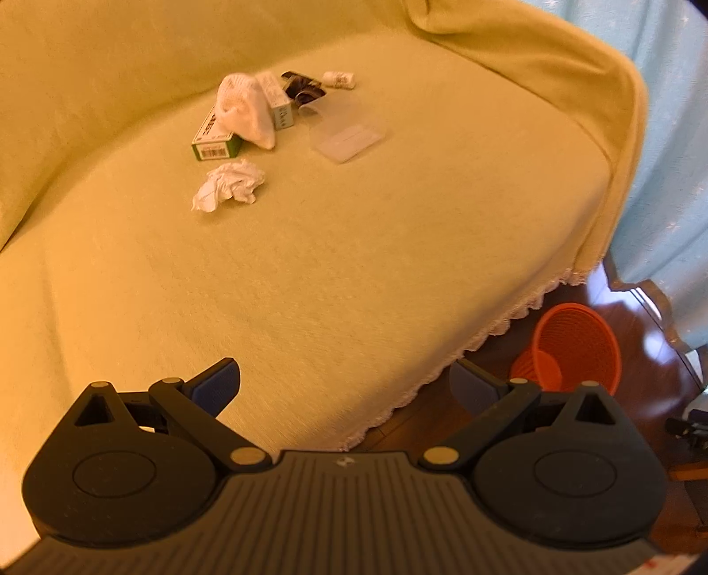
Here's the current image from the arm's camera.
### Need to know how much deeper the dark packet at (303, 86) is than pixel (337, 304). No need to be exact.
4 inches.

### How far is the crumpled tissue at (230, 186) from where the picture was taken?
A. 13 inches B. 27 inches
A. 13 inches

### Do you think the small white roll at (339, 79) or pixel (205, 396) is closer to the camera?
A. the small white roll at (339, 79) B. pixel (205, 396)
B. pixel (205, 396)

### Distance of the green box at (216, 139) from the lens?
A. 8 inches B. 14 inches C. 5 inches D. 3 inches
B. 14 inches

